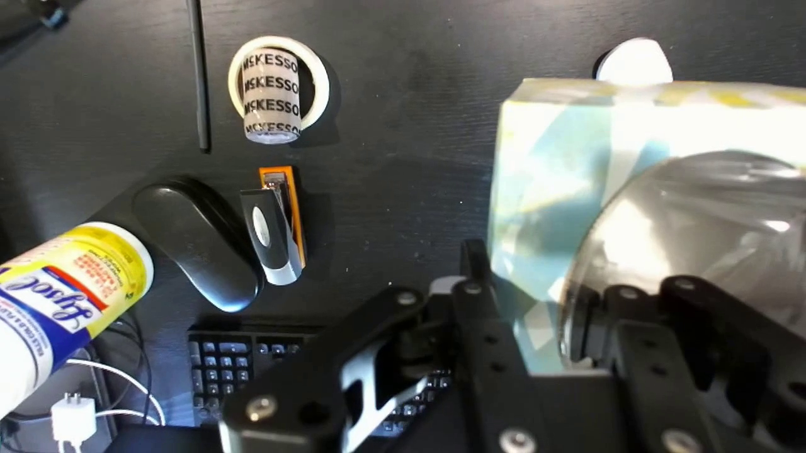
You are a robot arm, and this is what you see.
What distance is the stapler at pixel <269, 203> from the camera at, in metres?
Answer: 0.437
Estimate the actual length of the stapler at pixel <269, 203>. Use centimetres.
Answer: 12.8
